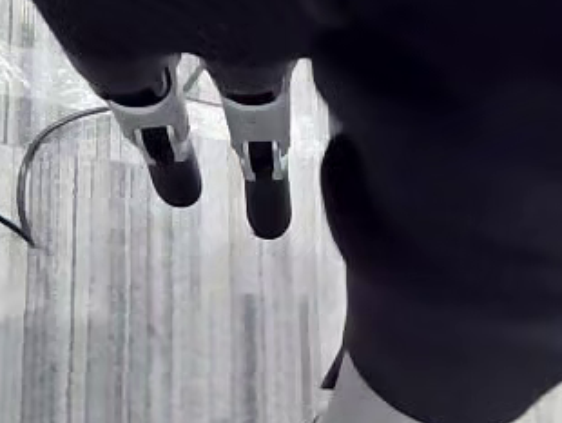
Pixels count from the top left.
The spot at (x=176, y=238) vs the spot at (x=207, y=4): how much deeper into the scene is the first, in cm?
56.8 cm behind.
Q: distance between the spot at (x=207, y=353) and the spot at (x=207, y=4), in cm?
About 58.3 cm.
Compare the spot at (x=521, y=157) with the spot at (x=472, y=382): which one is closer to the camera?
the spot at (x=521, y=157)
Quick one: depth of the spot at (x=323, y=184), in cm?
The depth is 7.9 cm.
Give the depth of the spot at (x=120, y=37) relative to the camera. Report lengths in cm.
10.0 cm or so.
